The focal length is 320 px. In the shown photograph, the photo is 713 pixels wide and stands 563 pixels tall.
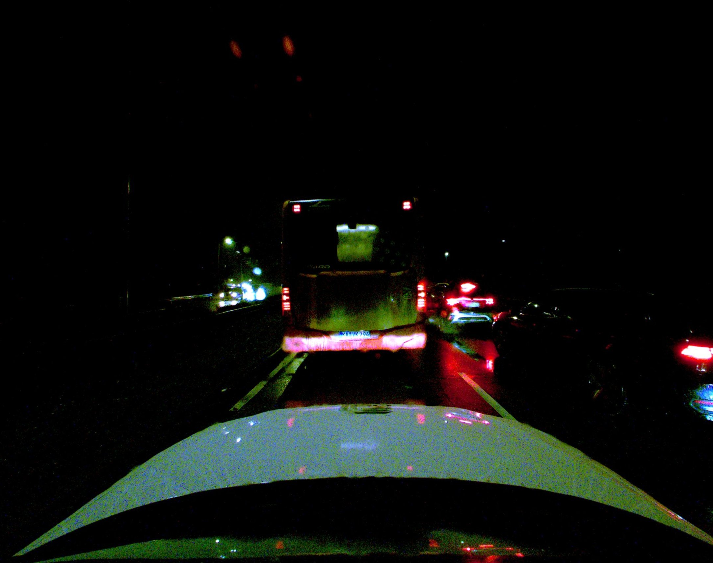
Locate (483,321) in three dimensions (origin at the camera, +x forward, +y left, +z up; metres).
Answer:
(10.00, -4.01, -1.24)

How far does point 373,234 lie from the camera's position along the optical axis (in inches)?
216

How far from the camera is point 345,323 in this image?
17.9 feet

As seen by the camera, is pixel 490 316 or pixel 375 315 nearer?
pixel 375 315

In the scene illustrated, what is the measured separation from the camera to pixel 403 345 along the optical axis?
17.8 feet

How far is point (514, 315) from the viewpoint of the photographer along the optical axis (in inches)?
232

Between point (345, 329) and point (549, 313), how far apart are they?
129 inches

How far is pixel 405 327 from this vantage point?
548cm

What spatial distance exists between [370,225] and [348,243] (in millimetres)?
495

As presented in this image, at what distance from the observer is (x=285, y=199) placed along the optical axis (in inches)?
215

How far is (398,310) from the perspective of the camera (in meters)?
5.47

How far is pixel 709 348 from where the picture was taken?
2.80m

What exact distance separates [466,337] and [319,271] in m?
5.25

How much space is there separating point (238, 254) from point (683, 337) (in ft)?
226

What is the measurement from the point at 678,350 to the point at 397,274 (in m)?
3.50

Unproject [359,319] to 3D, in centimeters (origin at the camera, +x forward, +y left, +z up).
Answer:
(547, -5, -65)

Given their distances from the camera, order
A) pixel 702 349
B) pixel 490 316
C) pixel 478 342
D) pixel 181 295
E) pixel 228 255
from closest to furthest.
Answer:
1. pixel 702 349
2. pixel 478 342
3. pixel 490 316
4. pixel 181 295
5. pixel 228 255

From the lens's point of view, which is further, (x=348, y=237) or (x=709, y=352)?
(x=348, y=237)

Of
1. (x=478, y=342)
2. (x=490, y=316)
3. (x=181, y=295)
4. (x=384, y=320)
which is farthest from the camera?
(x=181, y=295)

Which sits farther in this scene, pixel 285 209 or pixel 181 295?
pixel 181 295

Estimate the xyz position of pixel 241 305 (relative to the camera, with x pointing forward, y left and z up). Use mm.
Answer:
(10778, 3863, -800)

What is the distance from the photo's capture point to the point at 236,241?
216ft

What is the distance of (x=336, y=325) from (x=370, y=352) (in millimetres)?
744
